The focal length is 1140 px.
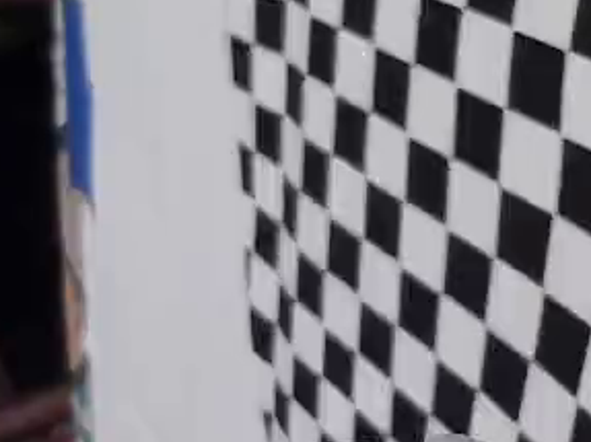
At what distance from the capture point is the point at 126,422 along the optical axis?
0.613 metres

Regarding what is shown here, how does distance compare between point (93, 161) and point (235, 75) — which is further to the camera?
point (93, 161)

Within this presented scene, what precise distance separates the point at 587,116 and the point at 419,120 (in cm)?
6.8

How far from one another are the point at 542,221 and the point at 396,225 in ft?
0.216

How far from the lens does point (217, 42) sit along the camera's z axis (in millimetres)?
415

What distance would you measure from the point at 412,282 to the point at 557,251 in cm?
6.6

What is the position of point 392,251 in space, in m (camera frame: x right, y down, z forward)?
(0.028, 0.009, 0.326)

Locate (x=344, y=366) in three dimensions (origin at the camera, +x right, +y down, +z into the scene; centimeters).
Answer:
(1.6, 4.7, 36.5)

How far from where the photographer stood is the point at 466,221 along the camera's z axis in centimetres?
28.9

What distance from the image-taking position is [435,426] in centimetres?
32.0

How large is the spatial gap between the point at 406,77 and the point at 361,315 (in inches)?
3.29

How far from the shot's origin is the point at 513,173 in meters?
0.268

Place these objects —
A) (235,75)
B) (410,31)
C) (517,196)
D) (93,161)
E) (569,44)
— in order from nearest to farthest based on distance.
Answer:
(569,44)
(517,196)
(410,31)
(235,75)
(93,161)

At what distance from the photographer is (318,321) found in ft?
1.237

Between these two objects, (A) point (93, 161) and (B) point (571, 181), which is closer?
(B) point (571, 181)

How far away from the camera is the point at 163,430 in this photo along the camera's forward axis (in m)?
0.554

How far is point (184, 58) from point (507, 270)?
21.0 centimetres

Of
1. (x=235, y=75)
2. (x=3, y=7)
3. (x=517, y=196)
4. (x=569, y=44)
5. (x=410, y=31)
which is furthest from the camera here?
(x=3, y=7)

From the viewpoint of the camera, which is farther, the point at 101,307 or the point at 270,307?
the point at 101,307

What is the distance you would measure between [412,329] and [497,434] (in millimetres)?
44

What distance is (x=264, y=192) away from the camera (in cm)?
40.4

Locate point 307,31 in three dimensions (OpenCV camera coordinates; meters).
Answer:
(0.004, -0.059, 0.351)

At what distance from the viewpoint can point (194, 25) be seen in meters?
0.432
